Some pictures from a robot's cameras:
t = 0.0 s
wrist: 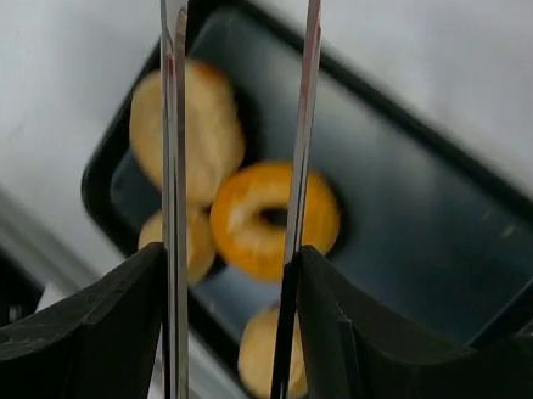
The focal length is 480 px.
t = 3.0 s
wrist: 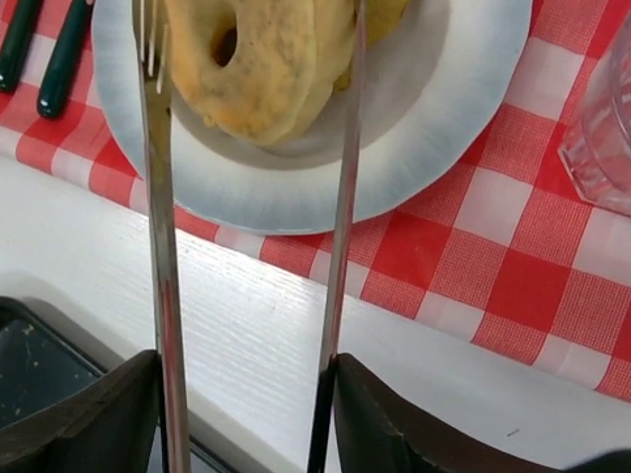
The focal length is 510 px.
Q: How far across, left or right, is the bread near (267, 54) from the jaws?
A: Right 0.6 centimeters.
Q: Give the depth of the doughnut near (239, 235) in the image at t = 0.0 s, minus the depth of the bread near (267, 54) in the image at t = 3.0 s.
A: 14.2 centimeters.
